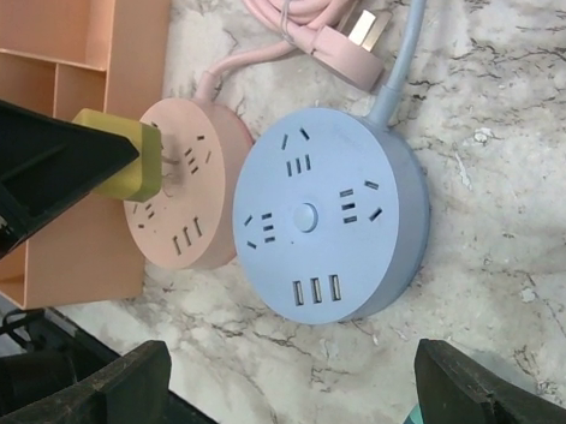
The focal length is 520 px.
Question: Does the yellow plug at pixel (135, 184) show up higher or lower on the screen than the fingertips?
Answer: higher

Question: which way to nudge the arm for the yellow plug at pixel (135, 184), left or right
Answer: left

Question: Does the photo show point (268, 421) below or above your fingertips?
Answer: below

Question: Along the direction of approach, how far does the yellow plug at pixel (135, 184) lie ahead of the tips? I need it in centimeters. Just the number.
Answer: 15

